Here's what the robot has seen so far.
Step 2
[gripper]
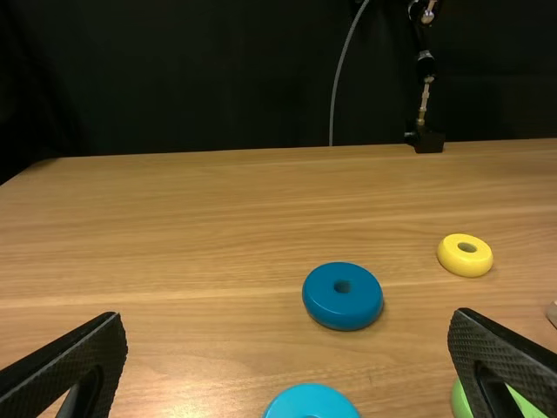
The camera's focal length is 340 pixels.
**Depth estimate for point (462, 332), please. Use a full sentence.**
Measured from the camera, point (462, 332) is 74 millimetres away.

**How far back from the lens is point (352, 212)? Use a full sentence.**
Point (352, 212) is at a depth of 421 millimetres.

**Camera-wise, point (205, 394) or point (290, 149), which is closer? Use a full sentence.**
Of point (205, 394) and point (290, 149), the one in front from the camera's view is point (205, 394).

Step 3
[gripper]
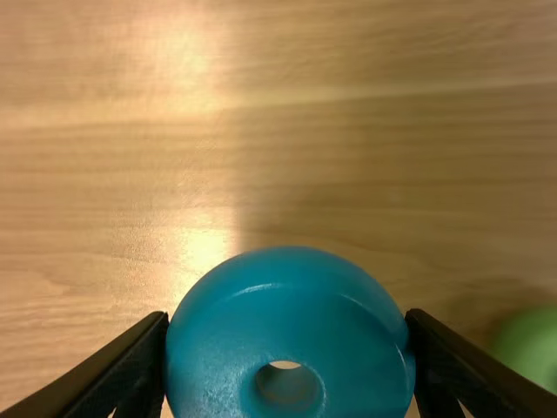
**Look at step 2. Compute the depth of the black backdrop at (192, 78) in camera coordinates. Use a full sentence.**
The black backdrop at (192, 78) appears at a camera distance of 632 millimetres.

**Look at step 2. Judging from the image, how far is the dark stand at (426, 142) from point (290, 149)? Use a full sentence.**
The distance separating the dark stand at (426, 142) and point (290, 149) is roughly 230 millimetres.

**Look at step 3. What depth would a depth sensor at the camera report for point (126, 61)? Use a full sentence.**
The z-distance from the camera to point (126, 61) is 147 millimetres.

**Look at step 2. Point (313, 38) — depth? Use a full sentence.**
Measured from the camera, point (313, 38) is 610 millimetres away.

